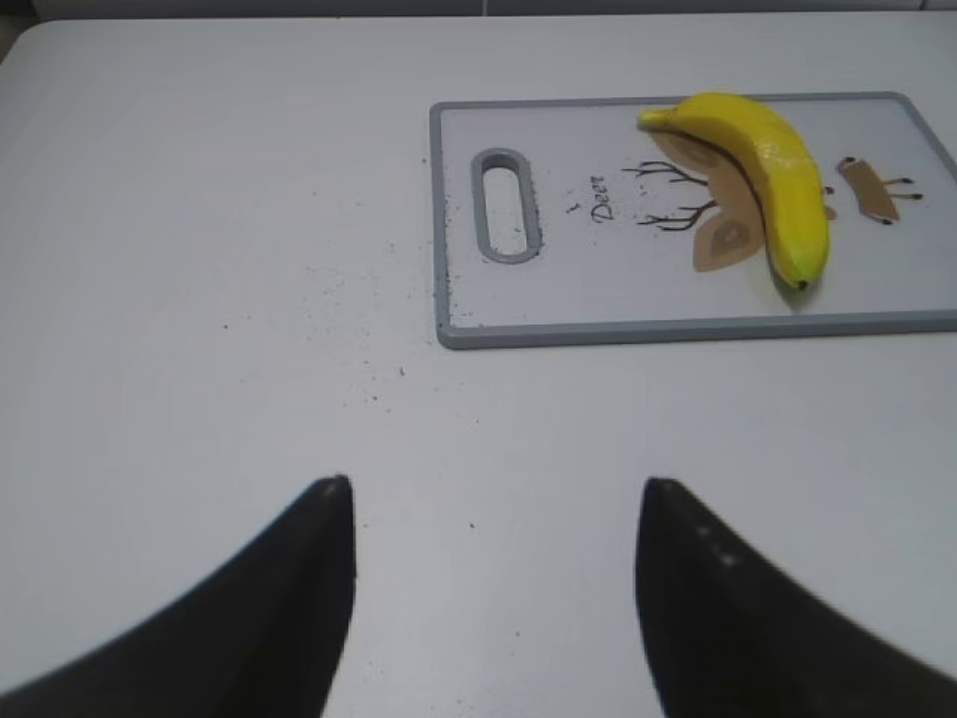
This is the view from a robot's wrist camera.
- hand lateral shift for the board seen at (597, 307) (cm; positive means right): 6
- end effector to the board seen at (597, 307) axial (cm): 31
